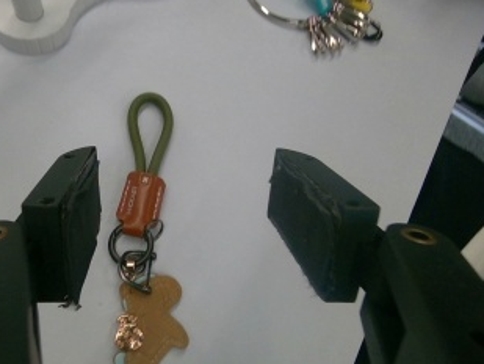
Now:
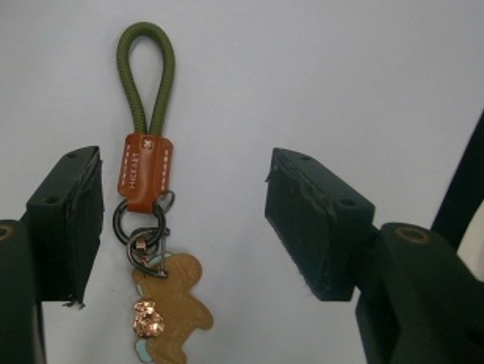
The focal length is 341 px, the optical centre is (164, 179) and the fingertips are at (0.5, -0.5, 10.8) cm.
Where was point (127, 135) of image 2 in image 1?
[129, 172]
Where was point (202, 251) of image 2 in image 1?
[184, 276]
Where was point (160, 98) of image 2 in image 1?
[159, 146]
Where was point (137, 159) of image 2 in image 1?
[135, 191]
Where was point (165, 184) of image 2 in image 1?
[156, 214]
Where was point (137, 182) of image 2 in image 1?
[133, 209]
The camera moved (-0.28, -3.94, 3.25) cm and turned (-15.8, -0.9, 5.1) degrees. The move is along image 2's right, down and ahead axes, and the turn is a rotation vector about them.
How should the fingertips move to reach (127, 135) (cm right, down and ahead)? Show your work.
Same point in image 1: (129, 172)
Lens distortion: small
With the camera's turn undone = (129, 172) rotated by (15.8, 0.9, -5.1) degrees = (128, 78)
Disparity in y = 78 - 135 = -57 px
Pixels from centre = 78 - 179 = -101 px
Depth = (focal length * move down - pixels from centre * move ahead) / disparity = (341 * (-3.94) - (-101) * 3.25) / (-57) = (-1343.54 - (-328.25)) / (-57) = -1015.29 / (-57) = 17.8 cm
Right of the camera = (x - centre x) * depth / focal length = (127 - 164) * 17.8 / 341 = -1.9 cm
Down from the camera = (y - centre y) * depth / focal length = (135 - 179) * 17.8 / 341 = -2.3 cm
From the fingertips = (right, down, depth) - fingertips = (-1.9, -2.3, 17.8) - (0.5, -0.5, 10.8) = (-2.4, -1.8, 7.0) cm
Would closing now pinch that exact spot? no
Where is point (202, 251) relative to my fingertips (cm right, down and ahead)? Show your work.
Same point in image 1: (184, 276)
Lens distortion: small
With the camera's turn undone = (184, 276) rotated by (15.8, 0.9, -5.1) degrees = (193, 177)
Disparity in y = 177 - 251 = -74 px
Pixels from centre = 177 - 179 = -2 px
Depth = (focal length * move down - pixels from centre * move ahead) / disparity = (341 * (-3.94) - (-2) * 3.25) / (-74) = (-1343.54 - (-6.5)) / (-74) = -1337.04 / (-74) = 18.1 cm
Right of the camera = (x - centre x) * depth / focal length = (202 - 164) * 18.1 / 341 = 2.0 cm
Down from the camera = (y - centre y) * depth / focal length = (251 - 179) * 18.1 / 341 = 3.8 cm
From the fingertips = (right, down, depth) - fingertips = (2.0, 3.8, 18.1) - (0.5, -0.5, 10.8) = (1.5, 4.3, 7.3) cm
Would closing now pinch that exact spot? no
